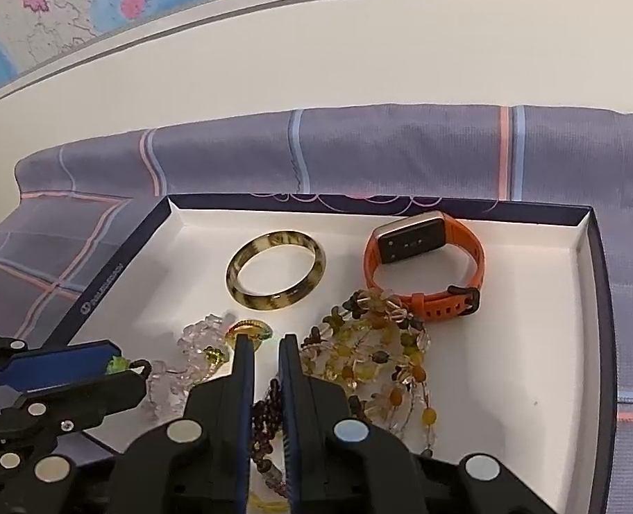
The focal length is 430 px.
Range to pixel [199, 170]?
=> Estimated at 393mm.
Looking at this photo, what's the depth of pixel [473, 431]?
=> About 169mm from the camera.
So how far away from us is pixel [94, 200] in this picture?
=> 420mm or so.
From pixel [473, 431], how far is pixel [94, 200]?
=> 425mm or so.
